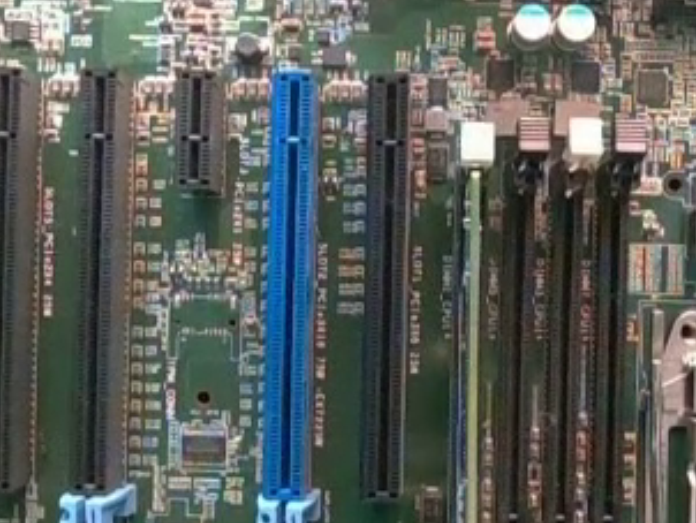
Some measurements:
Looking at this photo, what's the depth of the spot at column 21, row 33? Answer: That's 208mm.
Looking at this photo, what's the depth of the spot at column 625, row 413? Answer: That's 193mm.
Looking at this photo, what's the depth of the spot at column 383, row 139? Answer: That's 194mm.
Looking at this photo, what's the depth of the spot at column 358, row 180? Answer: That's 202mm.
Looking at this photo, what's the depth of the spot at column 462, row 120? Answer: That's 181mm.
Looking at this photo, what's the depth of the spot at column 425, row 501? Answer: That's 197mm.
